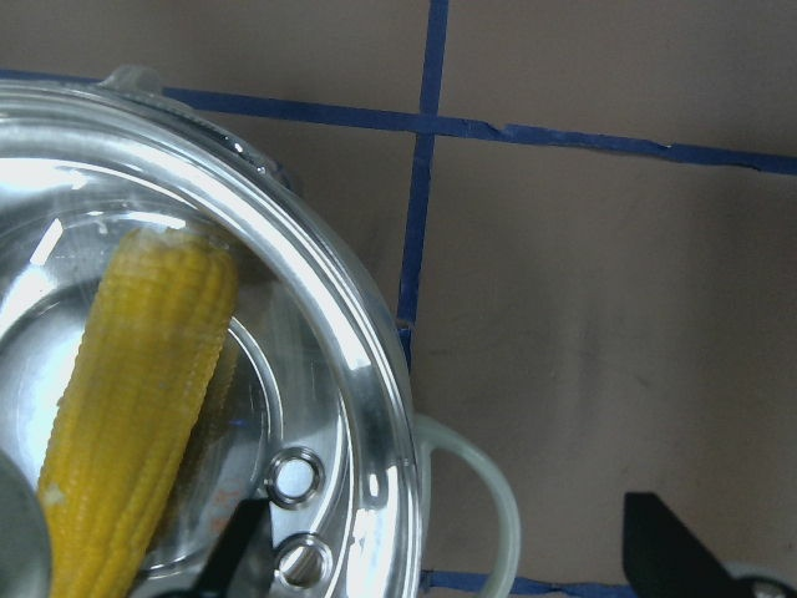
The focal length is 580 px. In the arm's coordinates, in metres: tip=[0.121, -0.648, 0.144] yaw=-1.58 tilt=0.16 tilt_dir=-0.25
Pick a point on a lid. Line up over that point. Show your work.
Lid: at (101, 162)
Spot straight below the gripper: (415, 427)
Offset right in the image ≈ -0.102 m
Offset up in the image ≈ 0.103 m
Image right, in the arm's axes = (cos(yaw), sin(yaw)) = (cos(-1.58), sin(-1.58)) = (-0.009, -1.000)
Image up, in the arm's axes = (-sin(yaw), cos(yaw)) = (1.000, -0.009)
Move = offset right * image right + offset up * image up = -0.102 * (-0.009, -1.000) + 0.103 * (1.000, -0.009) = (0.104, 0.101) m
Goal = tip + move = (0.121, -0.648) + (0.104, 0.101) = (0.225, -0.547) m
Length of the move = sqrt(0.104^2 + 0.101^2) = 0.145 m
Already lined up (within 0.02 m)? 0.145 >= 0.02, so no
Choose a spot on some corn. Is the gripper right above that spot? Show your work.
Corn: at (165, 302)
Spot straight below the gripper: (415, 427)
Offset right in the image ≈ -0.093 m
Offset up in the image ≈ 0.061 m
Image right, in the arm's axes = (cos(yaw), sin(yaw)) = (cos(-1.58), sin(-1.58)) = (-0.009, -1.000)
Image up, in the arm's axes = (-sin(yaw), cos(yaw)) = (1.000, -0.009)
Move = offset right * image right + offset up * image up = -0.093 * (-0.009, -1.000) + 0.061 * (1.000, -0.009) = (0.062, 0.092) m
Goal = tip + move = (0.121, -0.648) + (0.062, 0.092) = (0.183, -0.556) m
Length of the move = sqrt(0.062^2 + 0.092^2) = 0.111 m
Lined up (within 0.02 m)? 0.111 >= 0.02, so no
